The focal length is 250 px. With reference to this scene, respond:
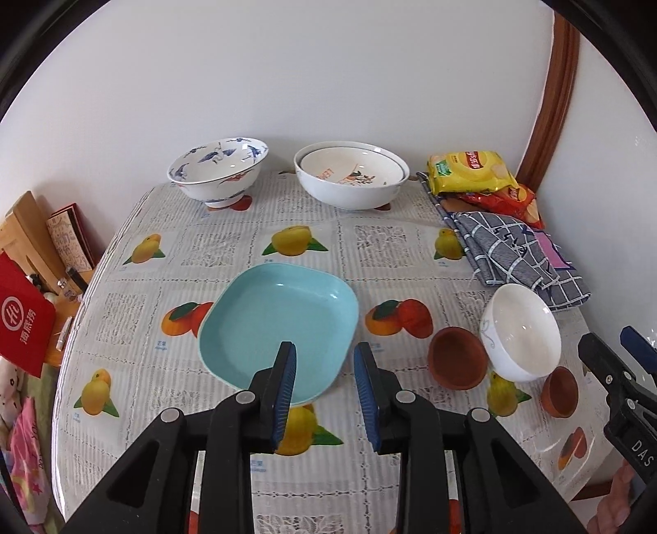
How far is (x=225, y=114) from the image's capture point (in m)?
0.39

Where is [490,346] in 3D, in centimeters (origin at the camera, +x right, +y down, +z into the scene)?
(17.3, 6.4, 21.8)

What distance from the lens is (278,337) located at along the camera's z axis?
0.26 metres

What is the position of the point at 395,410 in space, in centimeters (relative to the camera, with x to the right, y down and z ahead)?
(2.3, 4.1, 7.3)

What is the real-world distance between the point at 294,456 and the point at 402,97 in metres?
0.60

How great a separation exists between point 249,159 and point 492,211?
49.7cm

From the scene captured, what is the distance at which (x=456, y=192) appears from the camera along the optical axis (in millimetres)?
443

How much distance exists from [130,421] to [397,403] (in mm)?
279

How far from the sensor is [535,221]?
1.207ft

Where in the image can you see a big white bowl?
(351, 183)

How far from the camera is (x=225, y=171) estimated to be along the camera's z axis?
1.424 feet

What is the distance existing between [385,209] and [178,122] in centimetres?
45.7

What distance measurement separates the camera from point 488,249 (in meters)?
0.30

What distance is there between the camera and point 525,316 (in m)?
0.25

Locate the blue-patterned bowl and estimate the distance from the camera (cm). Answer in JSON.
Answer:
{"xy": [218, 171], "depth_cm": 43.0}

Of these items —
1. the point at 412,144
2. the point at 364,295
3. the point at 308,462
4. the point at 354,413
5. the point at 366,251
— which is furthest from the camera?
the point at 412,144

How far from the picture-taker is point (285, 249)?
335 mm

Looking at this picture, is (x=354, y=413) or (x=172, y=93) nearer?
(x=354, y=413)

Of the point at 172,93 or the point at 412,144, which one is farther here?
the point at 412,144
